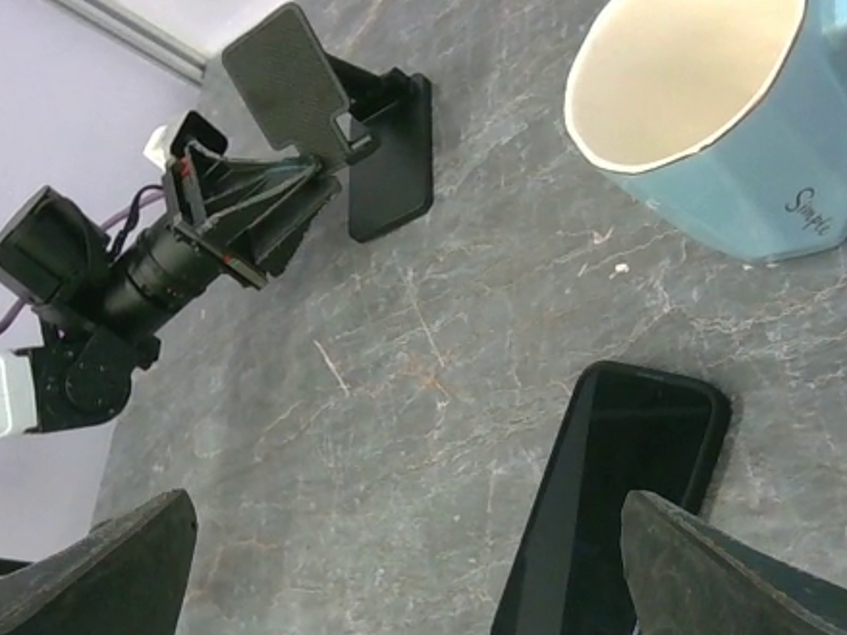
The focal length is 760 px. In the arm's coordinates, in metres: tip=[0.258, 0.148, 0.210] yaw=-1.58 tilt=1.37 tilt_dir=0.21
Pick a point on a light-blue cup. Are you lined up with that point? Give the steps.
Light-blue cup: pixel (718, 99)
Going straight down, the gripper lands at: (798, 605)
Offset right in the image ~ 0.039 m (measured in the arm's xy plane; from this camera angle, the point appears left of the landing spot)
Offset up in the image ~ 0.156 m
Image right, in the arm's axes = (cos(yaw), sin(yaw)) = (cos(-1.58), sin(-1.58)) = (-0.009, -1.000)
Image up, in the arm's axes = (-sin(yaw), cos(yaw)) = (1.000, -0.009)
Move = offset right * image right + offset up * image up = 0.039 * (-0.009, -1.000) + 0.156 * (1.000, -0.009) = (0.156, -0.040) m
Target = tip + move = (0.258, 0.148) + (0.156, -0.040) = (0.414, 0.108) m
Length of the move = sqrt(0.156**2 + (-0.040)**2) = 0.161 m
Lined up (within 0.02 m)? 0.161 >= 0.02, so no
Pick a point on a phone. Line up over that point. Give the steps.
Phone: pixel (641, 429)
Going straight down, the gripper lands at: (798, 605)
Offset right in the image ~ -0.047 m
Offset up in the image ~ 0.079 m
Image right, in the arm's axes = (cos(yaw), sin(yaw)) = (cos(-1.58), sin(-1.58)) = (-0.009, -1.000)
Image up, in the arm's axes = (-sin(yaw), cos(yaw)) = (1.000, -0.009)
Move = offset right * image right + offset up * image up = -0.047 * (-0.009, -1.000) + 0.079 * (1.000, -0.009) = (0.079, 0.046) m
Target = tip + move = (0.258, 0.148) + (0.079, 0.046) = (0.337, 0.194) m
Length of the move = sqrt(0.079**2 + 0.046**2) = 0.091 m
Lined up already (within 0.02 m)? 0.091 >= 0.02, so no
